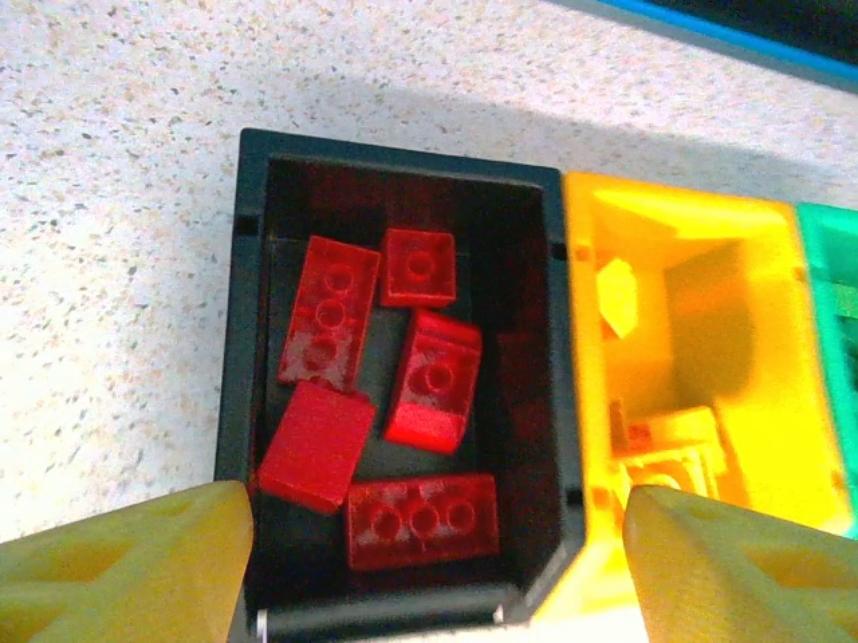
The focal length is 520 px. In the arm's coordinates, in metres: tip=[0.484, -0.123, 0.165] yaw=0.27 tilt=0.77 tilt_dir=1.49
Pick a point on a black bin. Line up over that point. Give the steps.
Black bin: at (241, 335)
Spot straight below the gripper: (342, 476)
Gap right in the image ≈ -0.039 m
Gap up in the image ≈ 0.045 m
Image right, in the arm's axes = (cos(yaw), sin(yaw)) = (cos(0.27), sin(0.27)) = (0.964, 0.267)
Image up, in the arm's axes = (-sin(yaw), cos(yaw)) = (-0.267, 0.964)
Move = gap right × image right + gap up × image up = -0.039 × (0.964, 0.267) + 0.045 × (-0.267, 0.964) = (-0.050, 0.033) m
New position = tip + move = (0.484, -0.123) + (-0.050, 0.033) = (0.434, -0.090) m
Length of the move = √((-0.050)² + 0.033²) = 0.060 m
Lined up to begin with (within 0.02 m)? 0.060 ≥ 0.02, so no
